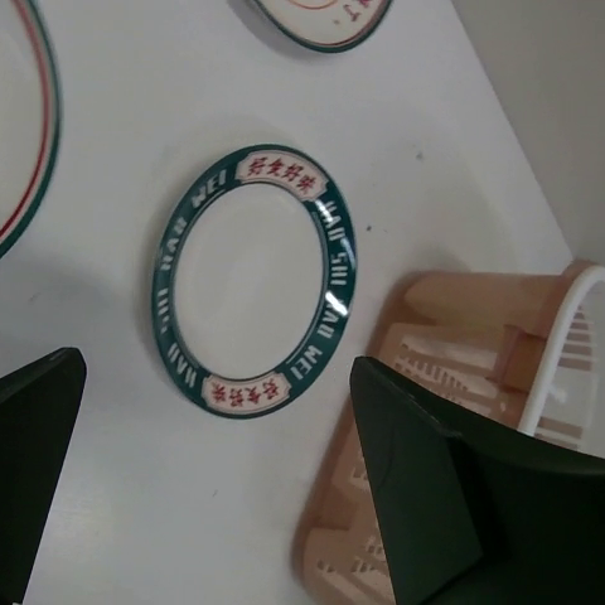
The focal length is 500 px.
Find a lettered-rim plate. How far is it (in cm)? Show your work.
Position in the image: (282, 167)
Edges: (224, 416), (283, 146)
Size in pixels = sqrt((283 - 224)**2 + (416 - 146)**2) = 276 px
Actual size ~ 19.4 cm
Distance = focal length * actual size / size in pixels = 500 * 19.4 / 276 = 35.1 cm
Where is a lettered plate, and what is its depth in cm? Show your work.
Position in the image: (252, 293)
Edges: (225, 415), (282, 146)
Size in pixels = sqrt((282 - 225)**2 + (415 - 146)**2) = 275 px
Actual size ~ 19.4 cm
Distance = focal length * actual size / size in pixels = 500 * 19.4 / 275 = 35.3 cm
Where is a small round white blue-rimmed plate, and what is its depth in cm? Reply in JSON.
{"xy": [328, 25], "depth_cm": 36.6}
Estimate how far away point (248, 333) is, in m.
0.383
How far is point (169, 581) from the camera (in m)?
0.378
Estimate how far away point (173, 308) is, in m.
0.325
